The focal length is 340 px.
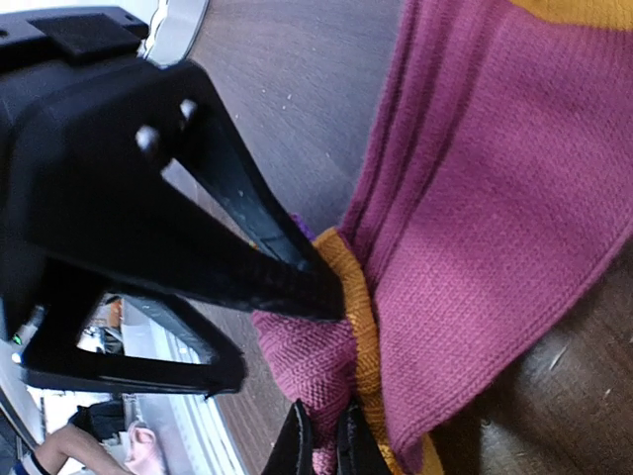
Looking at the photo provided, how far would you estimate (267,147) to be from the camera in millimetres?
155

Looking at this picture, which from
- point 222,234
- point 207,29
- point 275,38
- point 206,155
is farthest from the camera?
point 207,29

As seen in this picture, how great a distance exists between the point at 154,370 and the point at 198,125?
0.073 meters

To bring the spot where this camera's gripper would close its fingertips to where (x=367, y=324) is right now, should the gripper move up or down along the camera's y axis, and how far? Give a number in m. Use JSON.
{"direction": "up", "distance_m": 0.031}

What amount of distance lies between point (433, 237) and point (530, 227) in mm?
24

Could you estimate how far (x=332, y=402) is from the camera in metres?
0.080

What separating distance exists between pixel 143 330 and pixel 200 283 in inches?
17.93

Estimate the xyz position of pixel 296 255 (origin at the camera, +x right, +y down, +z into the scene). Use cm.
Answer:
(-0.7, 0.5, 8.9)

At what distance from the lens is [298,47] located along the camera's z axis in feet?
0.457

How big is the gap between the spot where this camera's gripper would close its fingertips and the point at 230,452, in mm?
153

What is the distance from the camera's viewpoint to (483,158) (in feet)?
0.223

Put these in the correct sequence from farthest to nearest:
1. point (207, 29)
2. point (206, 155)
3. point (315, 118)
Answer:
point (207, 29) > point (315, 118) > point (206, 155)

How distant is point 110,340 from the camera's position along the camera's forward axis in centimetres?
300.7

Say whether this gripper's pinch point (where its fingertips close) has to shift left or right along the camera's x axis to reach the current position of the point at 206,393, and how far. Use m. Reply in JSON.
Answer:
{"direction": "left", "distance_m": 0.039}

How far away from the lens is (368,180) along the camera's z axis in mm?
96

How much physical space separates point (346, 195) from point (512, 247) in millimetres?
61

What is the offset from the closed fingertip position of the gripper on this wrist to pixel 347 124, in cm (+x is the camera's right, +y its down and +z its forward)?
(0.7, -9.3, 2.0)

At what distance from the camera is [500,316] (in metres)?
0.063

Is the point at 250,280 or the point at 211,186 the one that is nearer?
the point at 250,280

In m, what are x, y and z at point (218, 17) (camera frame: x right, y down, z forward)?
(-0.090, -0.191, 0.242)

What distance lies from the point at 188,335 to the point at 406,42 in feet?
0.386

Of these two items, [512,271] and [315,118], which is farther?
[315,118]

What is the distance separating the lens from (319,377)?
0.082 meters

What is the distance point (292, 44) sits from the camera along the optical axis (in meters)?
0.143

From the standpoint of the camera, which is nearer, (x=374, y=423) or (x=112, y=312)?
(x=374, y=423)

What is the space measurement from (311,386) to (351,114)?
87 mm

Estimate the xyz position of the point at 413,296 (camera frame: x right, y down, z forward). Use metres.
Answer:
(0.023, 0.015, 0.079)
